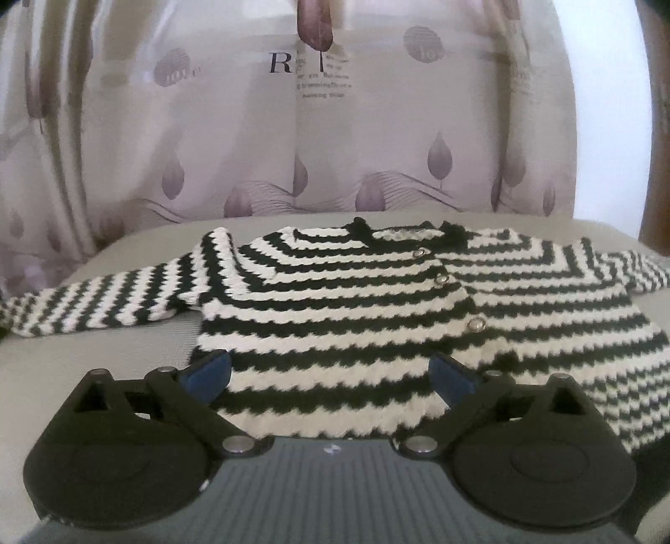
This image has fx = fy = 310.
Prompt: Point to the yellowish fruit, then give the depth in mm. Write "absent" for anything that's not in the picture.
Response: absent

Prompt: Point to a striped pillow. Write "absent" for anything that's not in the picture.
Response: absent

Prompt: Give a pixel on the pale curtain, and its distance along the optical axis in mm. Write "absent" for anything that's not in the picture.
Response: [209, 146], 547mm

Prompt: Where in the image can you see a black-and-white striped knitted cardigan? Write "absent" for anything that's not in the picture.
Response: [335, 327]

